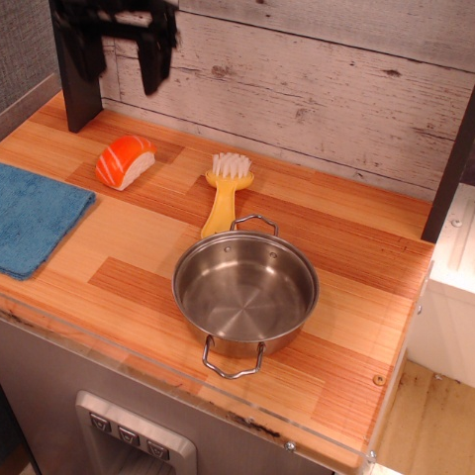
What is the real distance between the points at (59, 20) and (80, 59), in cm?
3.2
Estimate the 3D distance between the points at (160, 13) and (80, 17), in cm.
7.7
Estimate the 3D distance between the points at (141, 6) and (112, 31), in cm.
3.4
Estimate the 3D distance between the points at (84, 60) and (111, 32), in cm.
3.6
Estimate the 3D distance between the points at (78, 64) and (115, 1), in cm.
7.1
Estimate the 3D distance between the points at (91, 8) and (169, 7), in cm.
5.7
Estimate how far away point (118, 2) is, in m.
0.412
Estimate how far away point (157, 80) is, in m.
0.443
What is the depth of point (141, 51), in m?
0.427
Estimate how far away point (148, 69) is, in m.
0.436
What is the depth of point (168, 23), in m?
0.414
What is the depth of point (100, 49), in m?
0.478
